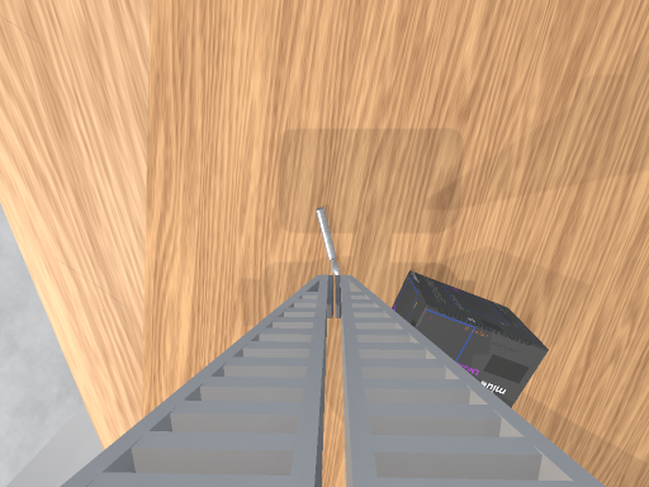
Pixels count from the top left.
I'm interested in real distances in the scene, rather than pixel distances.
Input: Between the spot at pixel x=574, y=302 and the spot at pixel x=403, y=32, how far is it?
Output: Just about 17.7 centimeters.
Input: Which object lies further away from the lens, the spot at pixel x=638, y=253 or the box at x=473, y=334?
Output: The spot at pixel x=638, y=253 is further away.
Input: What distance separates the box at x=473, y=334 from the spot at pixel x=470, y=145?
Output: 9.6 centimeters or so.
